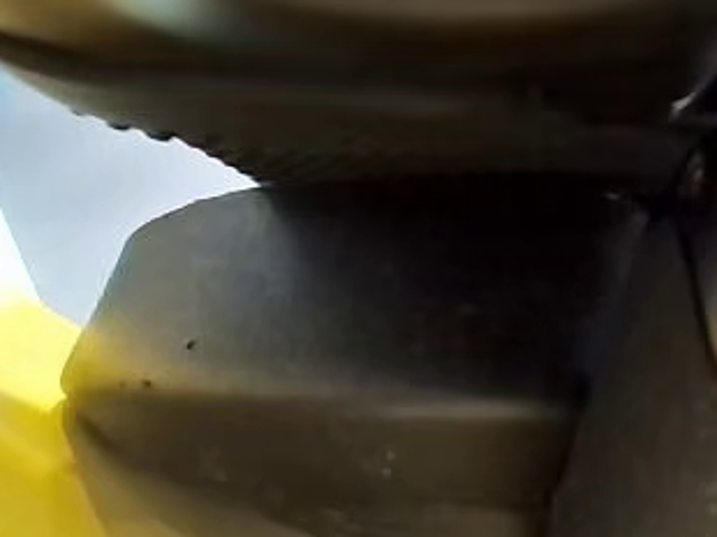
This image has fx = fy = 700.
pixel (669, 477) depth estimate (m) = 0.05
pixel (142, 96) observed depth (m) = 0.07
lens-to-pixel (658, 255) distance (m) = 0.06
